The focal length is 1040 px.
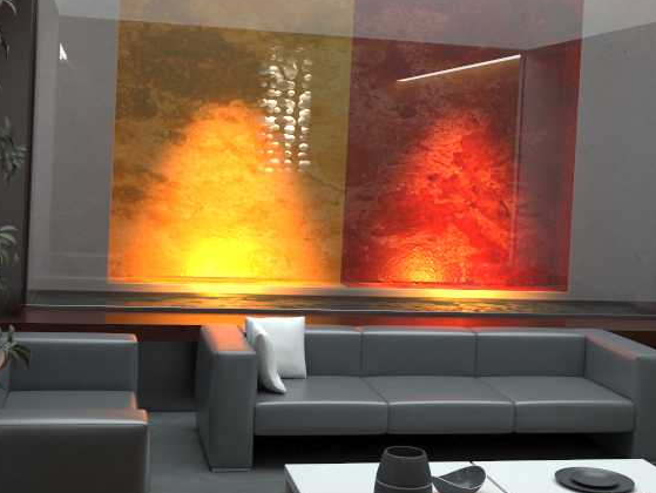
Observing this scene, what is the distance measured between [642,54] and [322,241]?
287 cm

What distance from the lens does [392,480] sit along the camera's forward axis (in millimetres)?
4562

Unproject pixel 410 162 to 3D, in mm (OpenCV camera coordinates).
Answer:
(603, -616, 7611)

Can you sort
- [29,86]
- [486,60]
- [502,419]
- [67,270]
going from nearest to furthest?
[502,419], [29,86], [67,270], [486,60]

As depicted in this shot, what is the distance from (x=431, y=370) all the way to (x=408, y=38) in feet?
8.07

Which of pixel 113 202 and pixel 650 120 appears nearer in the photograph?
pixel 113 202

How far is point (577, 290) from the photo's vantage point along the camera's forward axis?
26.2 feet

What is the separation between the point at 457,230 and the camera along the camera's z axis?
25.4 ft

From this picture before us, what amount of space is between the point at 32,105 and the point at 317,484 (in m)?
3.41

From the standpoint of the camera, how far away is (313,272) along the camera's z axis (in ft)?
24.8

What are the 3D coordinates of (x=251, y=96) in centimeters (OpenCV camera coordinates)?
(-54, -106, 732)

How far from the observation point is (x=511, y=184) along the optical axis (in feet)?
25.6

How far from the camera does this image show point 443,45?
24.9ft

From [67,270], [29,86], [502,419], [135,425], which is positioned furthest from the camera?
[67,270]

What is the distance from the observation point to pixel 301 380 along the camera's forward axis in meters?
6.27

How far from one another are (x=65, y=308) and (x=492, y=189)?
320 cm

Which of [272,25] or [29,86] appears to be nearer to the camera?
[29,86]

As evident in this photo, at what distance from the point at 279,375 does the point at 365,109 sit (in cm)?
221

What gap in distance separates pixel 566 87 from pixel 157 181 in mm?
3131

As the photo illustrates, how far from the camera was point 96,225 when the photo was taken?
7191 mm

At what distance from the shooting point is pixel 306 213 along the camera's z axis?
7491 mm

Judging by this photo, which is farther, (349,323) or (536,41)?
(536,41)

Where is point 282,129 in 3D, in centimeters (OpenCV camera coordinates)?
(-33, -83, 739)
